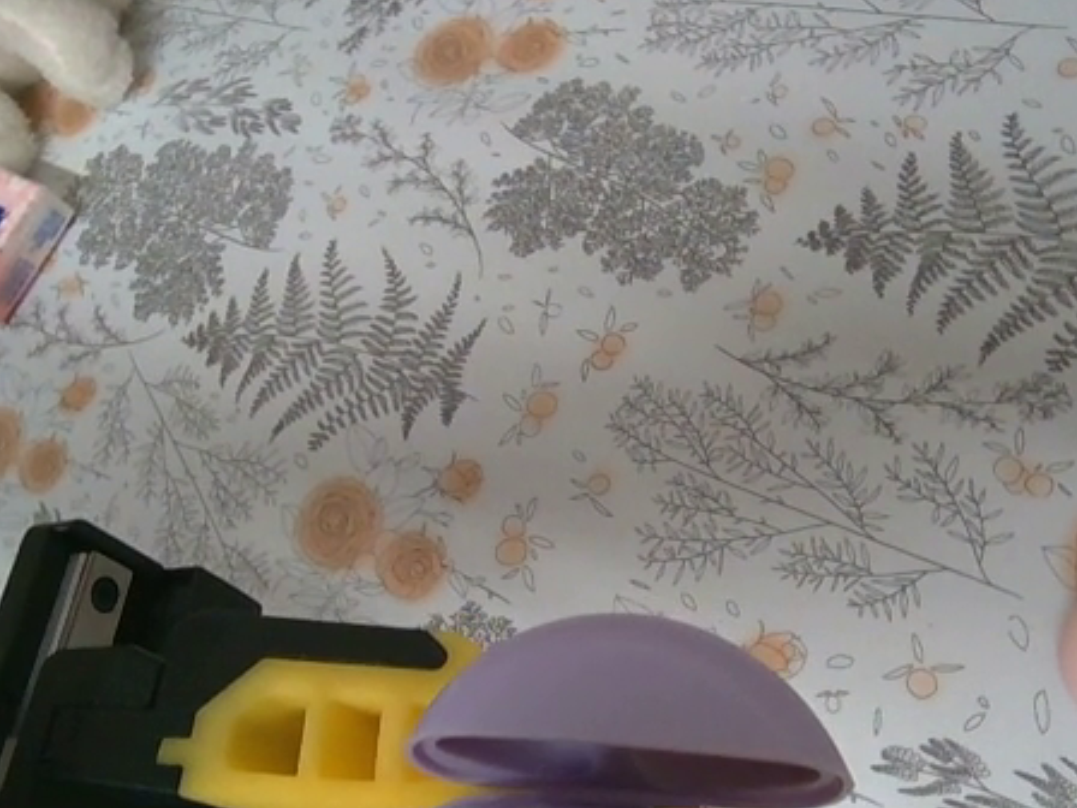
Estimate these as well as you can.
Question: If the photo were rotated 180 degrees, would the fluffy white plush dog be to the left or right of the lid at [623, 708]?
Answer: Right

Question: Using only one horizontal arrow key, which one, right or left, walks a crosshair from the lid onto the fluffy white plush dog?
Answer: Left

